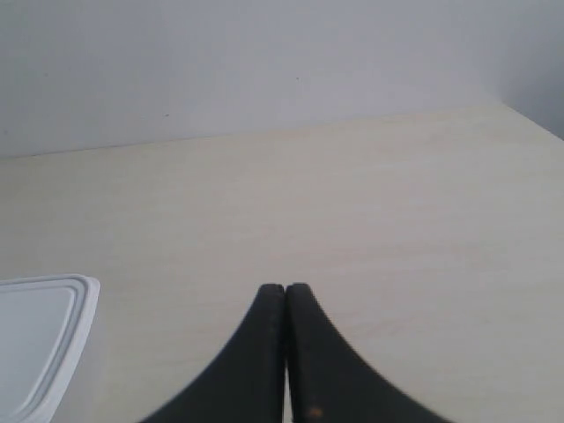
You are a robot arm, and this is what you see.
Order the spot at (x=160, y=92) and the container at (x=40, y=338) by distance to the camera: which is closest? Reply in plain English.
In the depth comparison of the spot at (x=160, y=92) and the container at (x=40, y=338), the closer one is the container at (x=40, y=338).
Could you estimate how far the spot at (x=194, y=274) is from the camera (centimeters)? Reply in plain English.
The spot at (x=194, y=274) is at a depth of 40.5 centimeters.
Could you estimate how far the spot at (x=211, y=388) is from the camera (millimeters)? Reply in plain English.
The estimated depth of the spot at (x=211, y=388) from the camera is 69 millimeters.
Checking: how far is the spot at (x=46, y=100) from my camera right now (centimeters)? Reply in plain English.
The spot at (x=46, y=100) sits 65.5 centimeters from the camera.
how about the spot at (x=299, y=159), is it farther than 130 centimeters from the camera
No
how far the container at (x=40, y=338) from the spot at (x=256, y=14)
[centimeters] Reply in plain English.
The vector from the container at (x=40, y=338) to the spot at (x=256, y=14) has a length of 48.9 centimeters.
